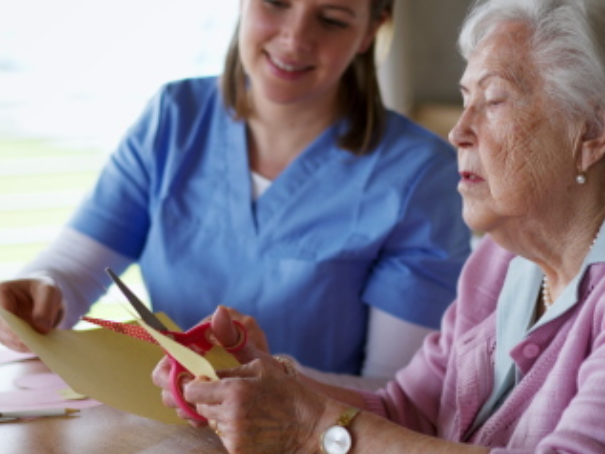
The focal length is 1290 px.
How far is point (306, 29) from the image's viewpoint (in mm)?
2061

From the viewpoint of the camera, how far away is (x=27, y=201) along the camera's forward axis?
406 cm

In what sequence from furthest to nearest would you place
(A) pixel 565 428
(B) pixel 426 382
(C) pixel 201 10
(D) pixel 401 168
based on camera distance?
(C) pixel 201 10
(D) pixel 401 168
(B) pixel 426 382
(A) pixel 565 428

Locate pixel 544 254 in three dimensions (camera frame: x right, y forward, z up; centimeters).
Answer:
(29, 151, -3)

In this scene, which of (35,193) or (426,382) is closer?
(426,382)

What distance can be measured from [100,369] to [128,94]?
2.43m

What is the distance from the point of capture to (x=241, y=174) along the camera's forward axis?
2150 millimetres

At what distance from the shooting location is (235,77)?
2227 mm

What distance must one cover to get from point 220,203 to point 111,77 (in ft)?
6.00

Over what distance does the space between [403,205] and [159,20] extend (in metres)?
2.00

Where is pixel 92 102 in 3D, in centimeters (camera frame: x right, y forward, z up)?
(-63, 390, 38)

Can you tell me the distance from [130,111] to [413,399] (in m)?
2.39

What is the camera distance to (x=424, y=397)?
1.71m

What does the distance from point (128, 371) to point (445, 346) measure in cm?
43

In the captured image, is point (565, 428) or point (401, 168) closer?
point (565, 428)

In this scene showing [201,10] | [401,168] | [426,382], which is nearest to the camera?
[426,382]

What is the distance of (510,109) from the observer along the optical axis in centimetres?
146

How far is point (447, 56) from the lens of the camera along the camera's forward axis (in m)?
3.74

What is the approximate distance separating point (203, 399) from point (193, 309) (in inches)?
32.2

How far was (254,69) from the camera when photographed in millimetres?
2124

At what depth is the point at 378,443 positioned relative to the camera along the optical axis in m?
1.29

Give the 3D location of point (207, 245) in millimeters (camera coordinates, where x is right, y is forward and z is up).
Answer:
(-159, 2155, -30)

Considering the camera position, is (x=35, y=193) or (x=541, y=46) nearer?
(x=541, y=46)
